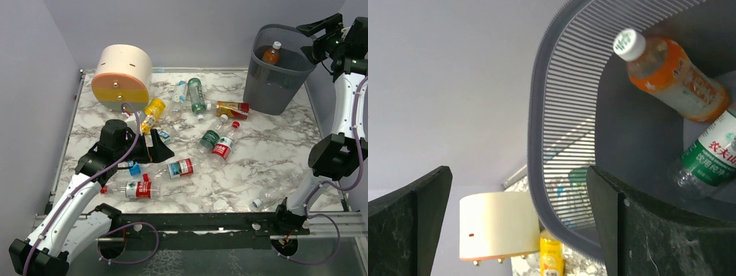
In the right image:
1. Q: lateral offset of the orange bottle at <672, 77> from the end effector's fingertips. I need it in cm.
17.7 right
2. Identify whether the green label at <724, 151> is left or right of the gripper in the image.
right
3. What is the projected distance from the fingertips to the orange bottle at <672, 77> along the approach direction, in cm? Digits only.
16.1
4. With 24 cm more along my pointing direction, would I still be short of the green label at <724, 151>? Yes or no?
no
